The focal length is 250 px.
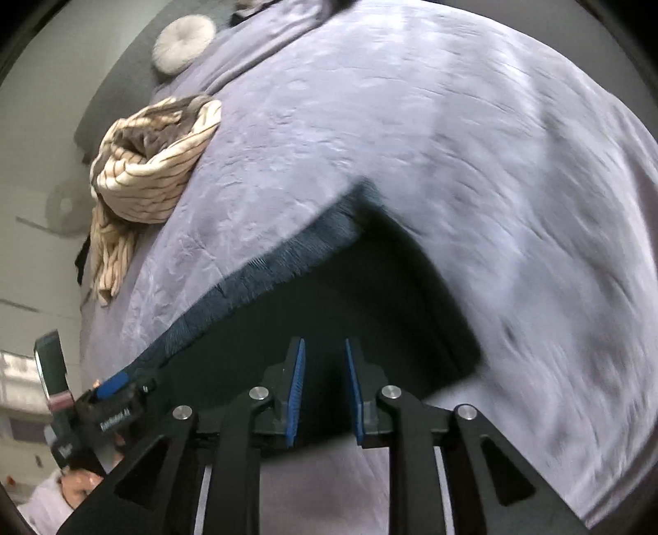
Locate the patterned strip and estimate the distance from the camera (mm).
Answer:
(280, 264), 199 mm

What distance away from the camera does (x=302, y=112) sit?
23.7 cm

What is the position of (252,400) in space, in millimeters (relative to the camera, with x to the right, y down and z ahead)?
(-23, 40, 75)

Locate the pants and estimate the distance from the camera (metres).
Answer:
(370, 313), 0.154 metres

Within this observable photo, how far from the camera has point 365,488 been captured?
0.119 meters

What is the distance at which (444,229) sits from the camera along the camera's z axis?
0.506 feet

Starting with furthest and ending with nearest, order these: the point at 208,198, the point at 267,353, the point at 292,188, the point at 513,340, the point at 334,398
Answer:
the point at 208,198 → the point at 292,188 → the point at 267,353 → the point at 334,398 → the point at 513,340

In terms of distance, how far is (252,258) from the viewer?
0.227m

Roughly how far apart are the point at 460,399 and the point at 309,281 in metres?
0.132

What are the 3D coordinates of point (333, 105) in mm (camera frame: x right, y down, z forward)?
(11, -187, 222)

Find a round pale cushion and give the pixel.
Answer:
[183,43]

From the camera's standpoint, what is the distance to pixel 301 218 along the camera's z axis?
218 millimetres

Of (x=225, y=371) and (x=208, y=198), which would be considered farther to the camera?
(x=208, y=198)

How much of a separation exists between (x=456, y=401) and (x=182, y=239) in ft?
1.037

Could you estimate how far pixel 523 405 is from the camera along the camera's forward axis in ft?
0.309

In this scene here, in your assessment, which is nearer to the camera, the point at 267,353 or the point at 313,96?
the point at 267,353

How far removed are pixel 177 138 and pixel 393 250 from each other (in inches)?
15.68

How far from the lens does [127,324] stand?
0.381 meters

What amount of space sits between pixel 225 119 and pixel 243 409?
45.2 cm

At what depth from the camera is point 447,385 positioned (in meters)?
0.124
